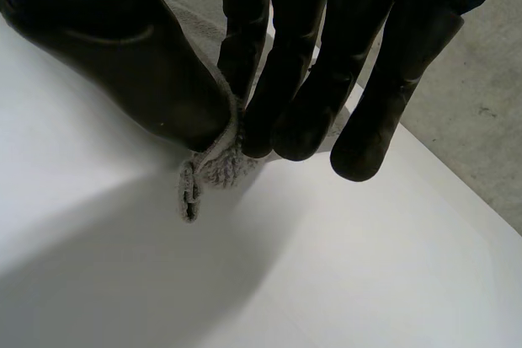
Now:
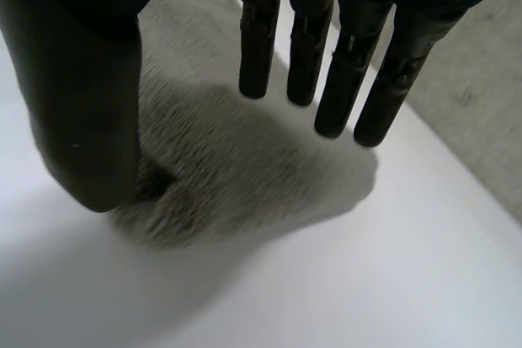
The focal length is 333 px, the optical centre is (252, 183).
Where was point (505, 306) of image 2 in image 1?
[420, 216]
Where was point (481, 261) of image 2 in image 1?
[399, 184]
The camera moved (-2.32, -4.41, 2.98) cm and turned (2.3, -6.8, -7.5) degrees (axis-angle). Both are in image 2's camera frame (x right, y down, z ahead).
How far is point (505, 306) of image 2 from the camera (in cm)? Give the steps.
Match in image 1: (420, 216)
Lens distortion: small
Corrected for the turn = (420, 216) rotated by (-2.3, 6.8, 7.5) degrees = (467, 258)
Shift in y = 258 - 306 = -48 px
Pixels from centre = 258 - 183 = 75 px
Depth = (focal length × move down - pixels from centre × move ahead) / shift = (333 × (-4.41) - 75 × 2.98) / (-48) = (-1468.53 - 223.5) / (-48) = -1692.03 / (-48) = 35.3 cm
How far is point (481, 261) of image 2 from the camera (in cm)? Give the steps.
Match in image 1: (399, 184)
Lens distortion: small
Corrected for the turn = (399, 184) rotated by (-2.3, 6.8, 7.5) degrees = (447, 221)
Shift in y = 221 - 261 = -40 px
Pixels from centre = 221 - 183 = 38 px
Depth = (focal length × move down - pixels from centre × move ahead) / shift = (333 × (-4.41) - 38 × 2.98) / (-40) = (-1468.53 - 113.24) / (-40) = -1581.77 / (-40) = 39.5 cm
